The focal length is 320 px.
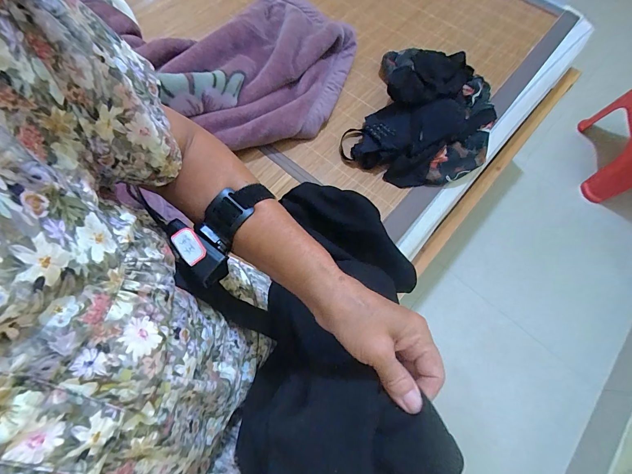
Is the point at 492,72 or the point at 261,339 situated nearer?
the point at 261,339

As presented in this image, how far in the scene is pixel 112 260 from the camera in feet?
0.68

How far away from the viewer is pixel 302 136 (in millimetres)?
653

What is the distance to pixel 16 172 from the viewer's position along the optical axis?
0.520 ft

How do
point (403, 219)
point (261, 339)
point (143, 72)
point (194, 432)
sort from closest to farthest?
point (143, 72) → point (194, 432) → point (261, 339) → point (403, 219)

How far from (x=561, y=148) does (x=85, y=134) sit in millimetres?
1697

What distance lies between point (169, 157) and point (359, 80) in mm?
621

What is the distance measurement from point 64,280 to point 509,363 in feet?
3.66

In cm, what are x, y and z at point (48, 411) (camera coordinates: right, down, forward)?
(-15.0, 9.8, 17.8)

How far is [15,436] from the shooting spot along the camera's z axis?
167mm

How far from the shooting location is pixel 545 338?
99.8cm

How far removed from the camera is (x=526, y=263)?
1.15m

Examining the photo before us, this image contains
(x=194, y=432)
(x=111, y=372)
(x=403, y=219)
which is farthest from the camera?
(x=403, y=219)

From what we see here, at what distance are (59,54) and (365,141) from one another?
0.53 m

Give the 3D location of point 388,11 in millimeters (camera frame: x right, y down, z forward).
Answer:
(193, -597, 842)

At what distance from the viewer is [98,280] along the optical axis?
0.648ft

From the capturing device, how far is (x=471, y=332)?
1006mm

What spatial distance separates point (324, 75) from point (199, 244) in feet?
1.93

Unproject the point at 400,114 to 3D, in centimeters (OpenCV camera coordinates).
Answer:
(17.8, -25.9, 66.9)

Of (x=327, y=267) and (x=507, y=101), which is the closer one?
(x=327, y=267)

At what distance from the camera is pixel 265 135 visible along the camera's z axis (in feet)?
1.99

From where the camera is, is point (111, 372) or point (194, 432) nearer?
point (111, 372)

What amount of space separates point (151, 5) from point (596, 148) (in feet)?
5.52
